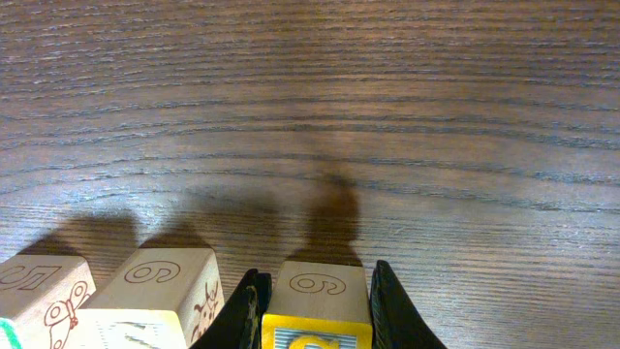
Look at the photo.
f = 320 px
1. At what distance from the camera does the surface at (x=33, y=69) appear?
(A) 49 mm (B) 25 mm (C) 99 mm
C
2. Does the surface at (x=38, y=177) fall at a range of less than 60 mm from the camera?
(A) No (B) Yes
A
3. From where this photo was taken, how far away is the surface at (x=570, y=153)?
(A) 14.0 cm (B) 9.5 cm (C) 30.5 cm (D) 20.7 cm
B
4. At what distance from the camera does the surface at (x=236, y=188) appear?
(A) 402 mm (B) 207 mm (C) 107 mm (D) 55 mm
C
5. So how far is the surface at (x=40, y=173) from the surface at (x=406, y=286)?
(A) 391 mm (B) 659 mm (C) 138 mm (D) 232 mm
C
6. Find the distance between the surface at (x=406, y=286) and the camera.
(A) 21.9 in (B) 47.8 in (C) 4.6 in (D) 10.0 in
C
